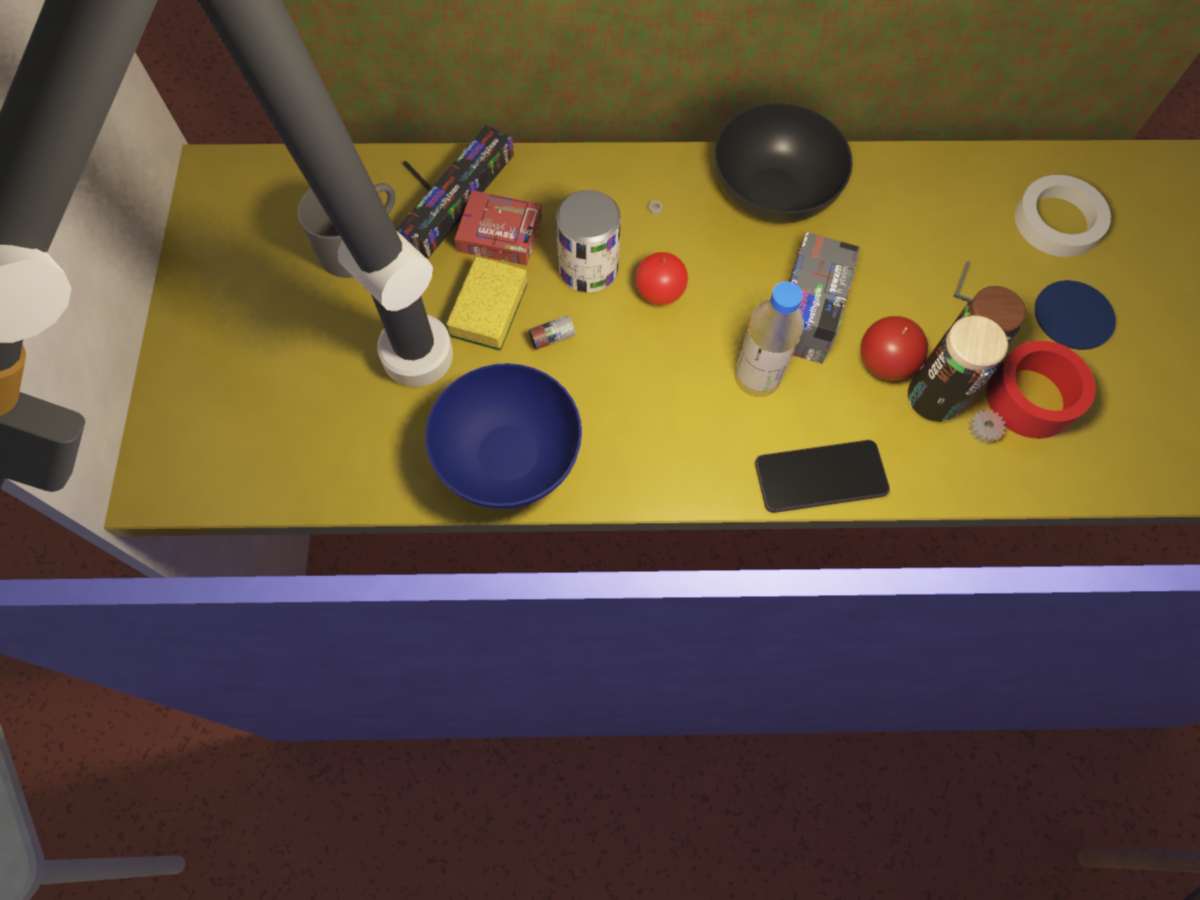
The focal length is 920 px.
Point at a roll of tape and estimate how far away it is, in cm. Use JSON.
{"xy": [1051, 367], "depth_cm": 107.1}
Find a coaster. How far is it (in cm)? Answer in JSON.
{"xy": [1075, 315], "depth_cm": 111.9}
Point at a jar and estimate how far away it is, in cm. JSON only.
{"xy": [957, 368], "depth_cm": 95.6}
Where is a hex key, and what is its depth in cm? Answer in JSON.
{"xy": [961, 282], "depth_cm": 113.4}
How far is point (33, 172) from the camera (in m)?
0.54
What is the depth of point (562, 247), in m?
1.06
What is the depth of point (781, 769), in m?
1.60
